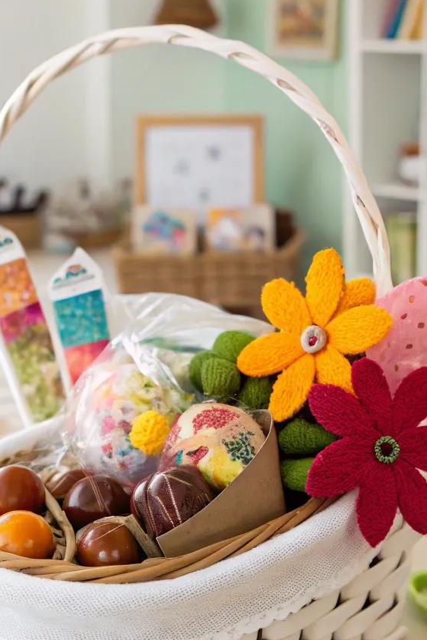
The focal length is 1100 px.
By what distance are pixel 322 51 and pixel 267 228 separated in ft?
2.51

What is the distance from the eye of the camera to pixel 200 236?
3.14 meters

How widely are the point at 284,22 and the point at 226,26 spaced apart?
0.37 meters

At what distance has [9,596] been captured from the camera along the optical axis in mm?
678

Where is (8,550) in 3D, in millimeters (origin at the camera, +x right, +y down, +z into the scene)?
(-138, 156, 754)

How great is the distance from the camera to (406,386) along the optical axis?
0.79m

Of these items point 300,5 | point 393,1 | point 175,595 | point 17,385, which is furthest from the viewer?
point 300,5

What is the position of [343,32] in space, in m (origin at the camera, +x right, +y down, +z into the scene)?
(0.41, -0.90, 3.42)

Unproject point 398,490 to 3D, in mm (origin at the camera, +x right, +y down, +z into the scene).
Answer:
(132, 122, 782)

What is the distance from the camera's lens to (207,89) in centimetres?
393

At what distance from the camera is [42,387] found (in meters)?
1.12

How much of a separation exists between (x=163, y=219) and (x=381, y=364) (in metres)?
2.20

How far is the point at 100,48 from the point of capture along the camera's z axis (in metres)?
1.00

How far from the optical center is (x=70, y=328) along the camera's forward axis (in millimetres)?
1117

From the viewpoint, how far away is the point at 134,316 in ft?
3.69

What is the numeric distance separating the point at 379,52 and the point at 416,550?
86.3 inches

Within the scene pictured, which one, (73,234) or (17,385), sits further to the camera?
(73,234)

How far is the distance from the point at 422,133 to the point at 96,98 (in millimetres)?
1354

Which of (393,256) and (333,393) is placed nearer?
(333,393)

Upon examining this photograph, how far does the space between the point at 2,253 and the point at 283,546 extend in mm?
509

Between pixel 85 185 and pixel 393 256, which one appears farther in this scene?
pixel 85 185

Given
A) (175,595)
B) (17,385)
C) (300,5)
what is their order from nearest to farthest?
1. (175,595)
2. (17,385)
3. (300,5)

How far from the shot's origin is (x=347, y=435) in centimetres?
78
